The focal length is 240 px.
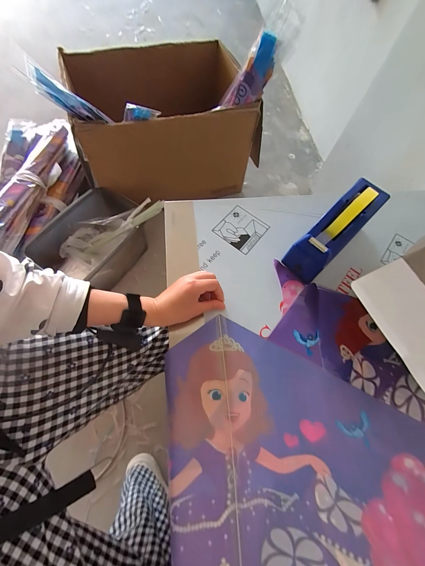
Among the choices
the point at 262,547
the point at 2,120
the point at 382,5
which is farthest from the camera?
the point at 2,120

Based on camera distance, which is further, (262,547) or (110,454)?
(110,454)

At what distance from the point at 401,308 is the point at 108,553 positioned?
579 millimetres

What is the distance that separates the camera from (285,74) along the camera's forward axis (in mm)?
1310

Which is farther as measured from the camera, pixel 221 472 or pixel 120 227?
pixel 120 227

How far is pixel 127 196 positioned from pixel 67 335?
64.6 centimetres

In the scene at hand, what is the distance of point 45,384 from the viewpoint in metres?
0.339

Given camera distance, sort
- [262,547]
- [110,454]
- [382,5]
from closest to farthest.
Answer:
1. [262,547]
2. [110,454]
3. [382,5]

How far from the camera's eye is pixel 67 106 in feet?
2.172

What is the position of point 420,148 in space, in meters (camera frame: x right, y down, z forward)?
(0.837, -0.540, 0.960)

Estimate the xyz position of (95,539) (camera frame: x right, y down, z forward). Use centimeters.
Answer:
(-18.0, 39.5, 36.6)

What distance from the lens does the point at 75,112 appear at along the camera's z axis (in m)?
0.686

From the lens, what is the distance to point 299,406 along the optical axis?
0.377m

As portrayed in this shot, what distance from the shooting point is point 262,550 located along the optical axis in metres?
0.309

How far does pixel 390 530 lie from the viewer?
324 mm

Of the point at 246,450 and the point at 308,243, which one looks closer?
the point at 246,450

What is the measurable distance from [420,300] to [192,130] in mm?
754

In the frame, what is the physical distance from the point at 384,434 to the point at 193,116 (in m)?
0.885

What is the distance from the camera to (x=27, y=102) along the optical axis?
56.10 inches

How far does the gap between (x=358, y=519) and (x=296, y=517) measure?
0.086 metres

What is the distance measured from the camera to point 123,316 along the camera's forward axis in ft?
1.173

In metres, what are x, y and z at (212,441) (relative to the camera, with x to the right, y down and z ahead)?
(0.000, 0.235, 0.354)

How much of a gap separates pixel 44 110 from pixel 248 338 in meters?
1.849
